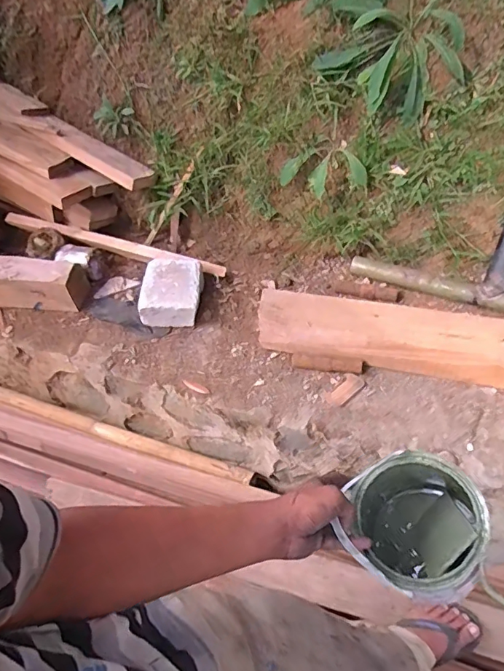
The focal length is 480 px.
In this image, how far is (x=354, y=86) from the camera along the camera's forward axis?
134.2 cm

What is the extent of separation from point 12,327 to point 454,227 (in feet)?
4.436

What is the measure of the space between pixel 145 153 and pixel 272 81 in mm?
502

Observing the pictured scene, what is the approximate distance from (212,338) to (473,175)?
85.7 cm

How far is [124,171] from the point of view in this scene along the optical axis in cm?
150.9

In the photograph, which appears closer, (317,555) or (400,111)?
(317,555)

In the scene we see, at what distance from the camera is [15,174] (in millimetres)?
1632

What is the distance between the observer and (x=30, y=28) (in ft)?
5.587

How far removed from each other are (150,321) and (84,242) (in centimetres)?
42.7

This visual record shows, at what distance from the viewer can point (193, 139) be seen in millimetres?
1545

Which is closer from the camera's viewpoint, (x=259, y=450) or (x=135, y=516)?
(x=135, y=516)

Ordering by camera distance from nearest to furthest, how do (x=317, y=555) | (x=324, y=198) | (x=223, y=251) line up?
(x=317, y=555), (x=324, y=198), (x=223, y=251)

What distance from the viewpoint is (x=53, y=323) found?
1493 millimetres

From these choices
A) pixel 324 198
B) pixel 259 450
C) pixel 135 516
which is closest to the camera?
pixel 135 516

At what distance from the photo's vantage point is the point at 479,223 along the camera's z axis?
1.334 metres

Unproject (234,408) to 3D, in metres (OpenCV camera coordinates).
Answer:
(-0.043, 0.186, 1.213)

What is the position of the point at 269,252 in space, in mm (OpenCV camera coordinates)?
(56, -271, 1567)

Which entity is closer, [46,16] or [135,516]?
[135,516]

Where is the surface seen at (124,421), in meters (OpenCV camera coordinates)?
(-0.403, 0.272, 1.504)

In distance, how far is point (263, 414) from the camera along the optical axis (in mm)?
1192

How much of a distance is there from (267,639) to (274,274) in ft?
3.749

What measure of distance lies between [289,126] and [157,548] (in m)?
1.295

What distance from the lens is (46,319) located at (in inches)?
59.01
